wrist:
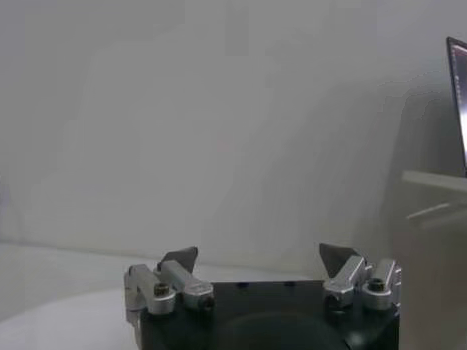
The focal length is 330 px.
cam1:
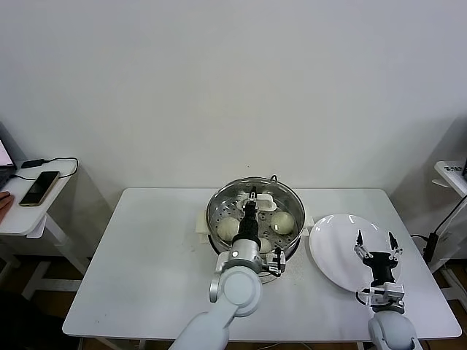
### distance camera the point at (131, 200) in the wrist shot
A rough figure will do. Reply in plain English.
The point at (131, 200) in the wrist shot appears at a camera distance of 522mm.

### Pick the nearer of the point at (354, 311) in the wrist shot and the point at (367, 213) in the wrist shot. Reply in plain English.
Comparing how far the point at (354, 311) in the wrist shot and the point at (367, 213) in the wrist shot are from the camera, the nearer is the point at (354, 311) in the wrist shot.

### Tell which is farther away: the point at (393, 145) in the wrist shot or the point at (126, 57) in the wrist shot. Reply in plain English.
When the point at (393, 145) in the wrist shot and the point at (126, 57) in the wrist shot are compared by camera distance, the farther is the point at (393, 145) in the wrist shot.

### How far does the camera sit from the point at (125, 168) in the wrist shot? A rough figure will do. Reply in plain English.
The depth of the point at (125, 168) in the wrist shot is 516mm.

